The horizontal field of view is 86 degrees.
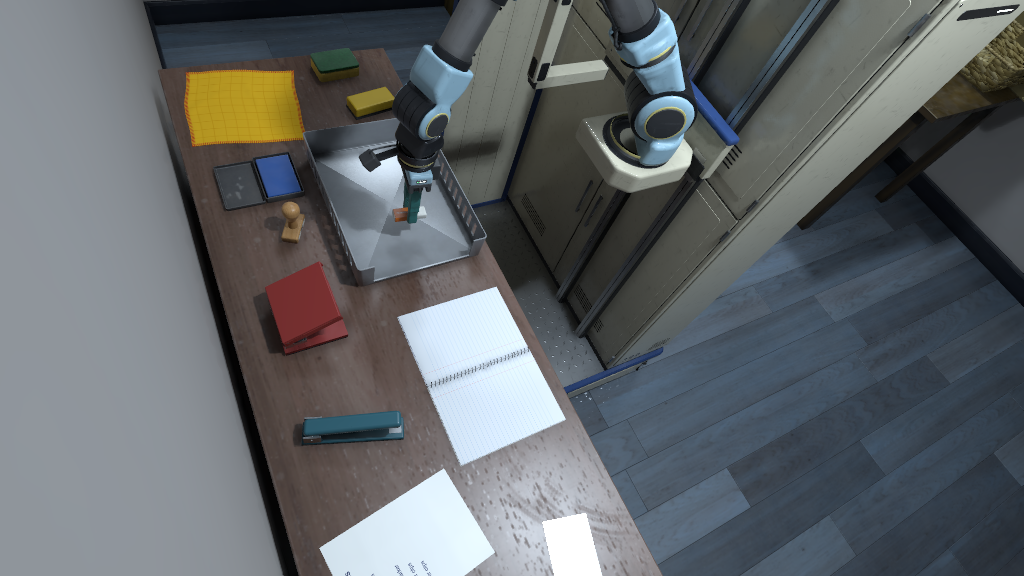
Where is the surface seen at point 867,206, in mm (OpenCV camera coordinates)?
(1813, -416, 2830)

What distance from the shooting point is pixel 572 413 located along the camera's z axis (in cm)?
99.3

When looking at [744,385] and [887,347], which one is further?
[887,347]

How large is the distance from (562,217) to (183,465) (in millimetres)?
1459

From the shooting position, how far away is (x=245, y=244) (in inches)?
40.07

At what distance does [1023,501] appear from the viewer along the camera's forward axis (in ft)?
6.896

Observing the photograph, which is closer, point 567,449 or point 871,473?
point 567,449

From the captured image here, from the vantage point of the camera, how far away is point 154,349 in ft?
1.313

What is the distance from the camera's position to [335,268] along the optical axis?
3.395ft

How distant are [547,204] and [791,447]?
1239mm

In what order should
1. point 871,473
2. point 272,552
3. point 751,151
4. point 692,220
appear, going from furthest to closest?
point 871,473 → point 692,220 → point 751,151 → point 272,552

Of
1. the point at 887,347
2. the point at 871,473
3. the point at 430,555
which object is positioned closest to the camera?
the point at 430,555

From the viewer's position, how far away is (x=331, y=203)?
102.9 centimetres

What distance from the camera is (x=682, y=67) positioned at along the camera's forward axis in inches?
39.21

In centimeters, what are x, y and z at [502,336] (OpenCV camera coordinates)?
(-1.8, 9.1, 103.7)

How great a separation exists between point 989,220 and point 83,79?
3545mm

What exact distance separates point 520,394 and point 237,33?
230.0 centimetres

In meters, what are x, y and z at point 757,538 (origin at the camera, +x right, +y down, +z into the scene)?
(0.790, 0.807, 1.787)

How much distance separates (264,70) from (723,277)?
3.961ft

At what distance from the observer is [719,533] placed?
5.796ft

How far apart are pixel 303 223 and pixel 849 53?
974mm

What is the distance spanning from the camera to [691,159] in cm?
113.8

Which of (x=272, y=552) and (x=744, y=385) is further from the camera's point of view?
(x=744, y=385)
